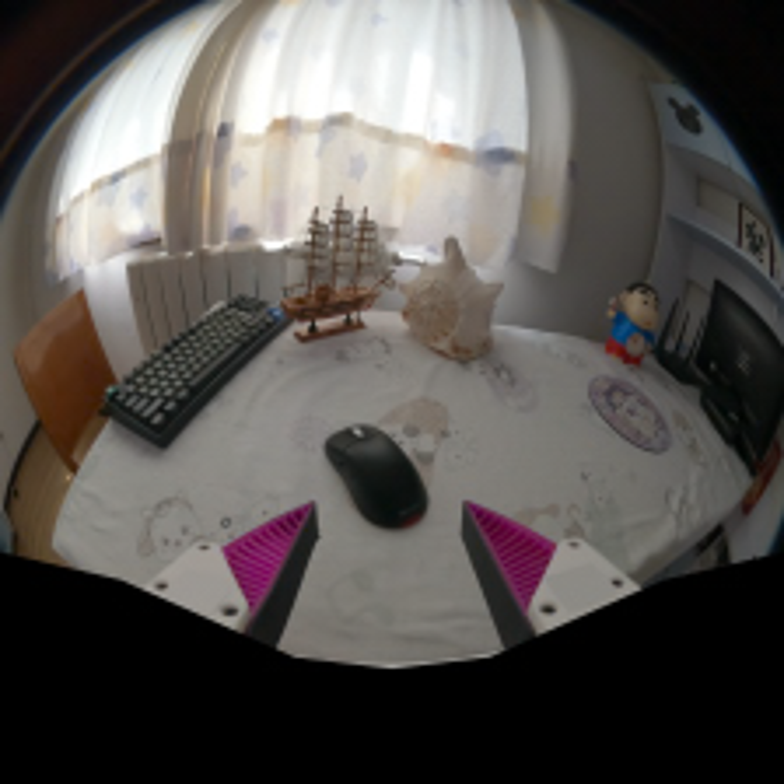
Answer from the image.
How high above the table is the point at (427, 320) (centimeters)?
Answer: 4.4cm
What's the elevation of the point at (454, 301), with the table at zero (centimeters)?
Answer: 8.7cm
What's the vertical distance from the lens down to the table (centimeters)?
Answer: 24.6cm
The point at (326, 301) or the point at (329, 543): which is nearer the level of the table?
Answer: the point at (329, 543)
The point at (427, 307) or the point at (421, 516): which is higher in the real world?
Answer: the point at (427, 307)
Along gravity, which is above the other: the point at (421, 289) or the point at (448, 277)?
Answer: the point at (448, 277)
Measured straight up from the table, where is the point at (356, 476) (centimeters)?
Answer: 2.2cm
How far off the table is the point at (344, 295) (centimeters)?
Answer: 7.0cm
